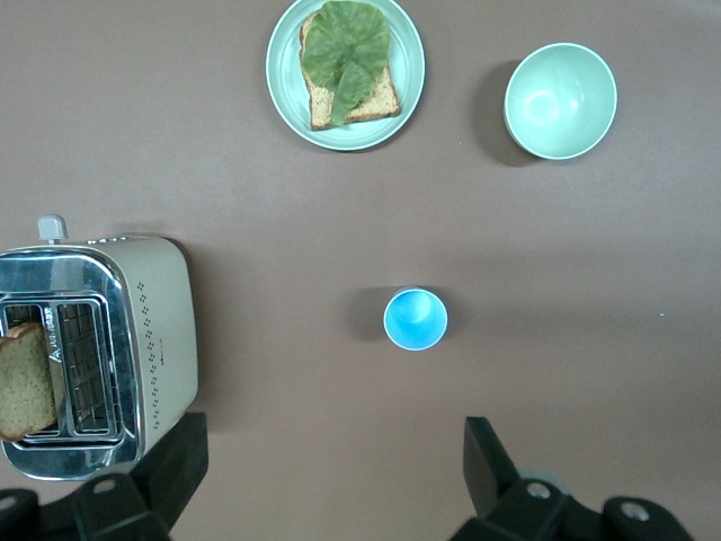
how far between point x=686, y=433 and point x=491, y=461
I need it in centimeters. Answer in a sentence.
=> The real-world distance between point x=686, y=433 and point x=491, y=461 is approximately 71.1 cm.
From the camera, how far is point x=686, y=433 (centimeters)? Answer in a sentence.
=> Looking through the camera, point x=686, y=433 is about 64.5 cm away.
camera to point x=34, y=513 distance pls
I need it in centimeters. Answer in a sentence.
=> Point x=34, y=513 sits 10.2 cm from the camera.
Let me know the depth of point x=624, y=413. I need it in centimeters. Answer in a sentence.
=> The distance from the camera to point x=624, y=413 is 64.0 cm.
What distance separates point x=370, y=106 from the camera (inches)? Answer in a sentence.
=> The camera sees point x=370, y=106 at a depth of 21.7 in.
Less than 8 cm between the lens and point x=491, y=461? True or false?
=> false
